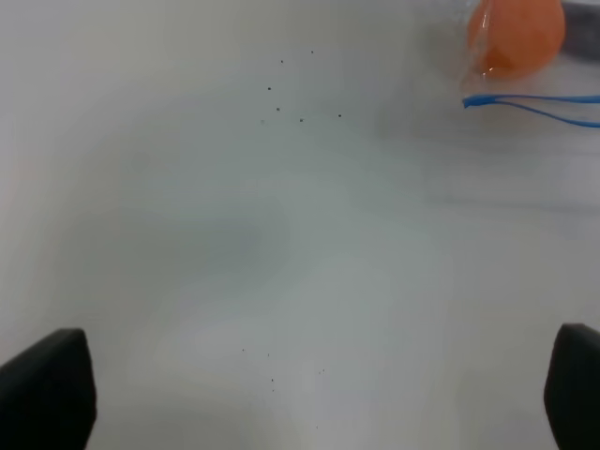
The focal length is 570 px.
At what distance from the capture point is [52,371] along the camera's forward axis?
106mm

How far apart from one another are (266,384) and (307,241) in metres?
0.07

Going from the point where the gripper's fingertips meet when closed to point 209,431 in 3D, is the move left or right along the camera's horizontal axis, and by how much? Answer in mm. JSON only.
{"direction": "left", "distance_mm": 42}

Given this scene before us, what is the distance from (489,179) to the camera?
0.30m

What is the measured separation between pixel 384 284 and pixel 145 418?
11.9 cm

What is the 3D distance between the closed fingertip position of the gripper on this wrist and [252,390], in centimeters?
12.7

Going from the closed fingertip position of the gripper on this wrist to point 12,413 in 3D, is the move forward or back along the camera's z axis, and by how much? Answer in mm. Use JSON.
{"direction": "back", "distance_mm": 30}

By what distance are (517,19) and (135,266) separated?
249 mm

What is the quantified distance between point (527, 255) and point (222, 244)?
14.6cm

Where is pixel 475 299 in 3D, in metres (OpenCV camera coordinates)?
(0.078, 0.033, 0.262)

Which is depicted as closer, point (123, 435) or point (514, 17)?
point (123, 435)

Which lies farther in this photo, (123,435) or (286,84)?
(286,84)

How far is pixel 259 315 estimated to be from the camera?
259 millimetres

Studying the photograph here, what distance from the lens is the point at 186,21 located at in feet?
1.15

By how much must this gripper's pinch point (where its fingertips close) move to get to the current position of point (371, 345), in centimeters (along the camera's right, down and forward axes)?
(2.6, 2.2, 12.8)

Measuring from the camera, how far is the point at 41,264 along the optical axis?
26.9 cm

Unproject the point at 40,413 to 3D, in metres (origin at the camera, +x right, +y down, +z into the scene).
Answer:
(-0.047, 0.033, 0.102)

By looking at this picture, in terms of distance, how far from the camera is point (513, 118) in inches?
12.62

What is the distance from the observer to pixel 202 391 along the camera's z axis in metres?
0.24

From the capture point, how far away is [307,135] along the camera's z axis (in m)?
0.31

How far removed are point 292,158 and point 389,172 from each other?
52 mm

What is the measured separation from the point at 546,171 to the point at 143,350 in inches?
8.66

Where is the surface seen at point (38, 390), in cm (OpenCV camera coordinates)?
(-4.7, 2.9, 10.1)

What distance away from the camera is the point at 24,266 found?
10.56 inches
